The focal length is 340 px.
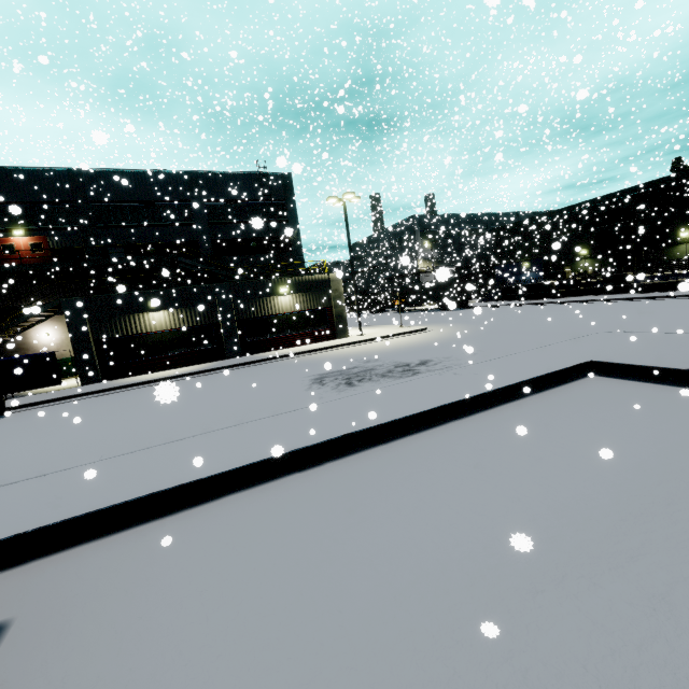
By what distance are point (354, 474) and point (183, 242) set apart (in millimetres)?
28161

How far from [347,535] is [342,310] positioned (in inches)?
855

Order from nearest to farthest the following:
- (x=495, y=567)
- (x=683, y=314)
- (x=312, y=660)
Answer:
1. (x=312, y=660)
2. (x=495, y=567)
3. (x=683, y=314)

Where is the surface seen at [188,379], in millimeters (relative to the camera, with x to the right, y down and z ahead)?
(-7959, 1790, 17625)

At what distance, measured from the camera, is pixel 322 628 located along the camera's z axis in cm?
346

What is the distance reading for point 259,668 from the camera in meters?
3.15

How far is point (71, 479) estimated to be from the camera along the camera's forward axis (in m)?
6.77

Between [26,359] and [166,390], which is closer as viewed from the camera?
[166,390]

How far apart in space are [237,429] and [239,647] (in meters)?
5.39

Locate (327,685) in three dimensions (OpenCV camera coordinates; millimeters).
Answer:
(-142, 2905, 2938)

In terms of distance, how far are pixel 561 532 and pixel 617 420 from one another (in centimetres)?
421

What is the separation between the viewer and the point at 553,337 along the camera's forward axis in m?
16.2

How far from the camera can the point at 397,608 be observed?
355 cm

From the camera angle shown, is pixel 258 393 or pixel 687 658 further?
pixel 258 393

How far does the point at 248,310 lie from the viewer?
23.3 m

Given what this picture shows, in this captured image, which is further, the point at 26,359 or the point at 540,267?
the point at 540,267

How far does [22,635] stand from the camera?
387cm

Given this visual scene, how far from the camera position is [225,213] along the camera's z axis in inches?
1176

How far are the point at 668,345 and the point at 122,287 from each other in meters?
15.5

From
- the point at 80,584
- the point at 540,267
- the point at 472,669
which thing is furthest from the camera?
the point at 540,267

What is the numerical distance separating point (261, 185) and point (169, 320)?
1617cm

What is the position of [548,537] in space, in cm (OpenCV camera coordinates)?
(251, 238, 425)

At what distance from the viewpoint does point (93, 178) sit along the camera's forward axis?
25875mm
